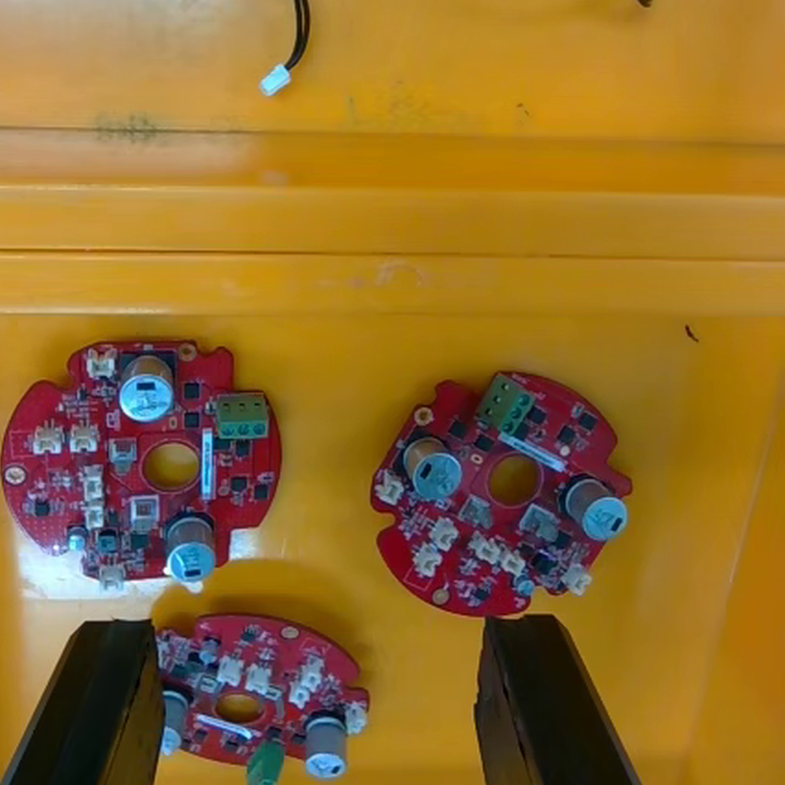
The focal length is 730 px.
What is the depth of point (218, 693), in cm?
27.7
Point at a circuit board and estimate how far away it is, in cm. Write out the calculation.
Position in the image: (509, 491)
Edge pixels: (435, 605), (567, 390)
Size in the image = √((567 - 435)² + (605 - 390)²) = 252 px
Real size ≈ 9.1 cm
Depth = focal length · real size / size in the image = 730 · 9.1 / 252 = 26.4 cm
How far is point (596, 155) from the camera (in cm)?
20.8
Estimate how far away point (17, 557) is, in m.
0.26
